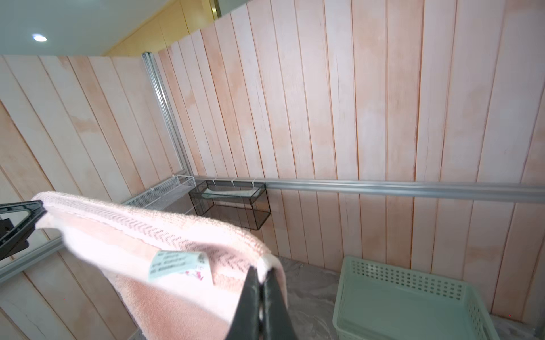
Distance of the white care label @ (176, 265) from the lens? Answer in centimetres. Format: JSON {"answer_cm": 13.2}
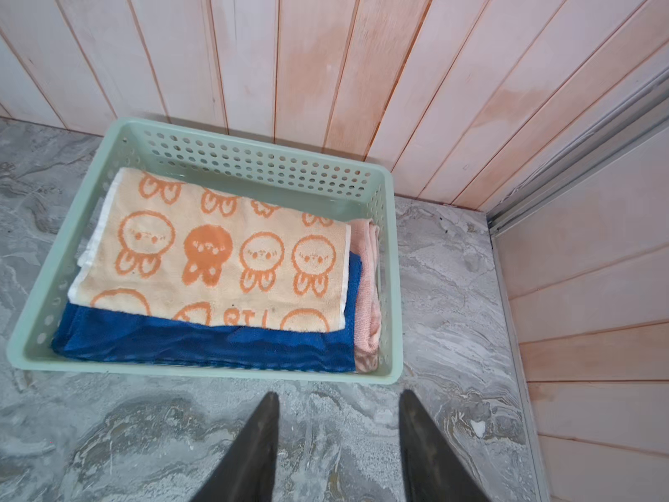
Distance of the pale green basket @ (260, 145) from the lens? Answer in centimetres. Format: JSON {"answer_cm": 34.8}
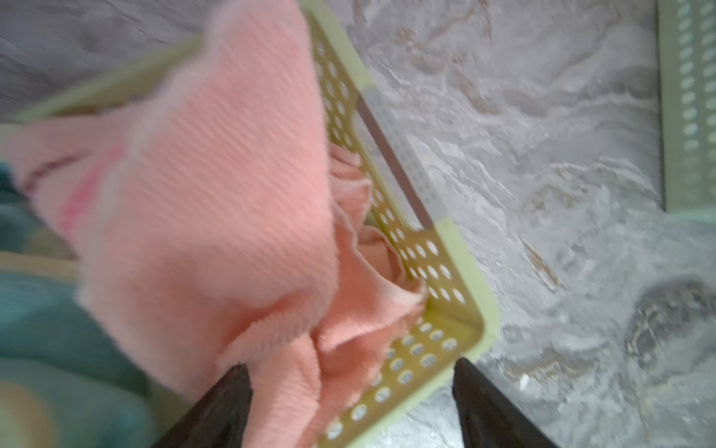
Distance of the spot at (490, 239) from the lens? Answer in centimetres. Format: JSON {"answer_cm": 22.6}
